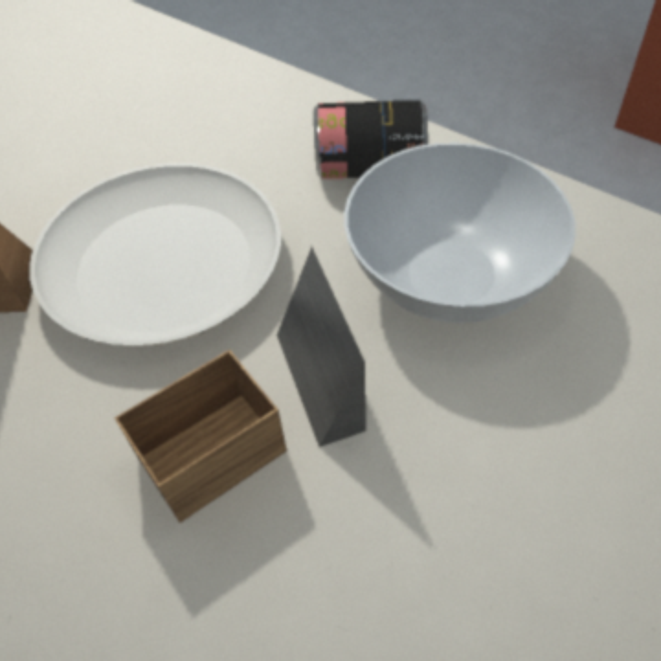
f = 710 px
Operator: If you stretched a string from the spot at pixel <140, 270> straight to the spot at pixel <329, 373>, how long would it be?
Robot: 23.9 centimeters.
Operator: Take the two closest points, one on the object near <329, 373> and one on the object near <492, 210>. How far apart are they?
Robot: 3.5 centimeters.
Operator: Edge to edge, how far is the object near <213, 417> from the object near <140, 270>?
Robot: 5.4 centimeters.
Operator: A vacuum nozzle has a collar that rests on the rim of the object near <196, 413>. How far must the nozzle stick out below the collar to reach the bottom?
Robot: 6.2 centimeters.
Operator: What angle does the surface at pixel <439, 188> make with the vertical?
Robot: 33 degrees.
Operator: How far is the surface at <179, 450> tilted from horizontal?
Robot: 0 degrees.
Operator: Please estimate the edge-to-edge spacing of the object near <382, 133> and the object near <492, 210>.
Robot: 2.6 centimeters.
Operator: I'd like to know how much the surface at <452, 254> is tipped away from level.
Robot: 0 degrees.
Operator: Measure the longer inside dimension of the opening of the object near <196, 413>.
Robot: 9.1 centimeters.
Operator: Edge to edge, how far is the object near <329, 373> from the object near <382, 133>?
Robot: 16.3 centimeters.
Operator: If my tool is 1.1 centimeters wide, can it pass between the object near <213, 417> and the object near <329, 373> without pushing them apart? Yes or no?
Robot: Yes.
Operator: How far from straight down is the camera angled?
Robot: 37 degrees.
